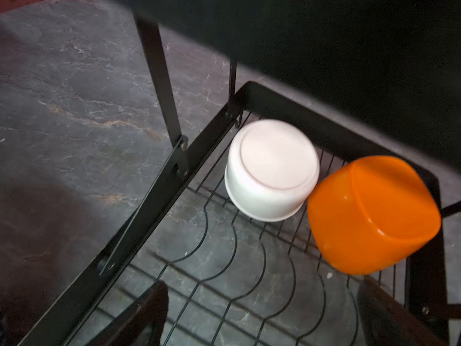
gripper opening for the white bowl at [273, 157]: 9 centimetres
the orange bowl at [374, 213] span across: 12 centimetres
